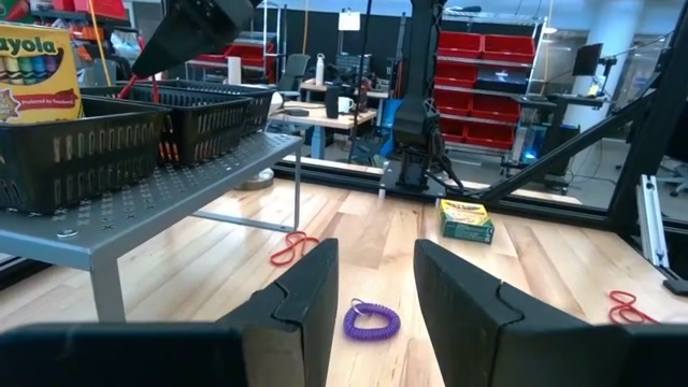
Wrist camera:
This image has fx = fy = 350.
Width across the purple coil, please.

0.053 m

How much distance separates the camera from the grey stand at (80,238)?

0.176 m

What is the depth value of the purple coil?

0.316 m

